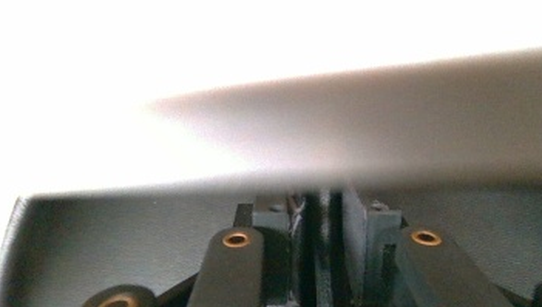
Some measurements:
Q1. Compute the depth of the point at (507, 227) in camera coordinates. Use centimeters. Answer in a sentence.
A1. Seen from the camera, the point at (507, 227) lies at a depth of 12.0cm.

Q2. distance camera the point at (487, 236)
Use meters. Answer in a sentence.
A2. The range from the camera to the point at (487, 236) is 0.119m.

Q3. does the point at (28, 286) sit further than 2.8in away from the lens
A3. yes

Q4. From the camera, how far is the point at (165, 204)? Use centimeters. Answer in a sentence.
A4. The range from the camera to the point at (165, 204) is 14.6cm.

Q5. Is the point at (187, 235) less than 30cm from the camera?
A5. yes

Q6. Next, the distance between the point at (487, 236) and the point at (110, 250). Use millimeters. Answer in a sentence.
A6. Taking depth into account, the point at (487, 236) and the point at (110, 250) are 151mm apart.

